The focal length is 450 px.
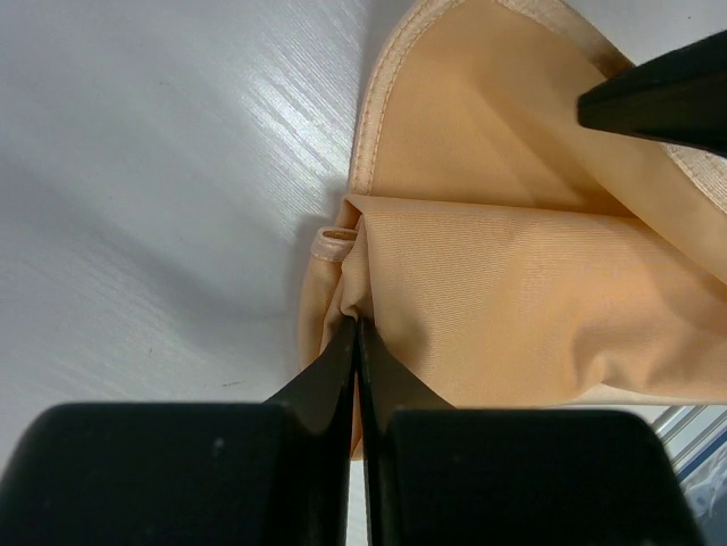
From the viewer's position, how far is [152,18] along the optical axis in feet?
0.352

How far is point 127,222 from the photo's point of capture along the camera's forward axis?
0.124 metres

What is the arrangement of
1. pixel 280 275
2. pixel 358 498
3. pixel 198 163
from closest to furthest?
1. pixel 358 498
2. pixel 198 163
3. pixel 280 275

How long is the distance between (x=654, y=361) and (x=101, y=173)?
21.6 centimetres

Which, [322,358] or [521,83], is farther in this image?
[521,83]

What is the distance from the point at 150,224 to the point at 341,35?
0.075 metres

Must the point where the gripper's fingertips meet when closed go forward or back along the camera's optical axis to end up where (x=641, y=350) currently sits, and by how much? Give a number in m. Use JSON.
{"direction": "forward", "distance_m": 0.037}

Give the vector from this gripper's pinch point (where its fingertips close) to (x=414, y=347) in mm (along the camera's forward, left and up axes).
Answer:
(-13, -18, -4)

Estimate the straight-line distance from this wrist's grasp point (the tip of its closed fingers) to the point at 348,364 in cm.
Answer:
4.4

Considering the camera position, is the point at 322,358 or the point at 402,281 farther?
the point at 402,281

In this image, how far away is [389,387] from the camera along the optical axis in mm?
91

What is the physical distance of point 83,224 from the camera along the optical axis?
0.121 meters

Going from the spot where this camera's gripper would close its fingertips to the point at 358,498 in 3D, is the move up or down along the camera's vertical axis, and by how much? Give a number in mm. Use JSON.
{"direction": "down", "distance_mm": 33}

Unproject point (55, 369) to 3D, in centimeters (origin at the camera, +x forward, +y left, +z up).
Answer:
(13.4, 9.4, -2.8)

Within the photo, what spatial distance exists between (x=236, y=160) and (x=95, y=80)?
3.8cm

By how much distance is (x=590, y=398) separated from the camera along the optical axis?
0.194m

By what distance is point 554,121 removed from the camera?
14.1 centimetres

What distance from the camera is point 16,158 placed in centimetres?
11.0

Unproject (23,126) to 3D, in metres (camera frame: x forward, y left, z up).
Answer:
(0.108, 0.083, 0.036)

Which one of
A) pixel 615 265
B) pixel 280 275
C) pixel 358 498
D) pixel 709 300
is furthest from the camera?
pixel 709 300

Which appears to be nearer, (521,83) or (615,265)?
(521,83)

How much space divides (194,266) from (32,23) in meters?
0.069

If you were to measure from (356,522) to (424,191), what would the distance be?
0.320ft

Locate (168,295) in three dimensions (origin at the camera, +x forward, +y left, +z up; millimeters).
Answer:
(136, 60, -6)

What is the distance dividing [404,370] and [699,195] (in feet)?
0.374

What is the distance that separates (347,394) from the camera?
3.43 inches

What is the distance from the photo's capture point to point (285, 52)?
120mm
